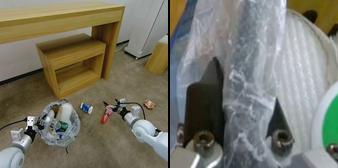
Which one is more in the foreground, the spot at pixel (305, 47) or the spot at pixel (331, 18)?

The spot at pixel (305, 47)

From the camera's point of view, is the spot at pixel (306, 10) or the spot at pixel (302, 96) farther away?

The spot at pixel (306, 10)

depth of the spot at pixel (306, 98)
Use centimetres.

13.2 centimetres

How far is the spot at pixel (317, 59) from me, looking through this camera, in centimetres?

13.7 centimetres

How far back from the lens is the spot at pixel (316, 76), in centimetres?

13.4 centimetres

